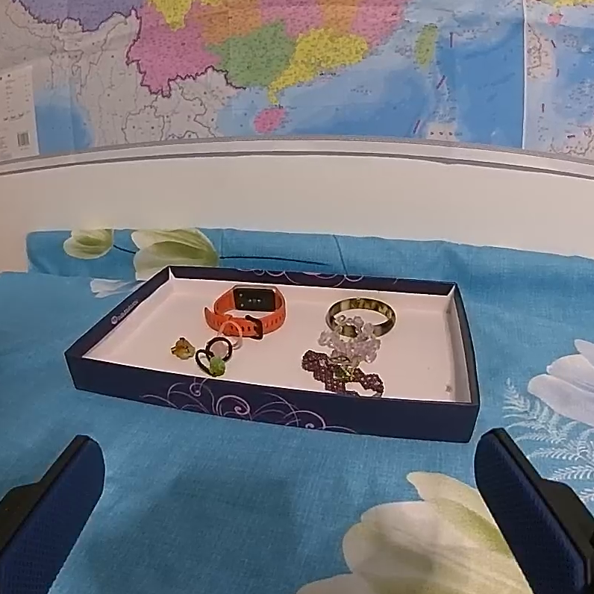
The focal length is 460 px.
Q1. The camera defines the axes x right, y down, z forward. What's the position of the orange watch relative to it in cm?
A1. [-4.4, -1.2, 43.3]

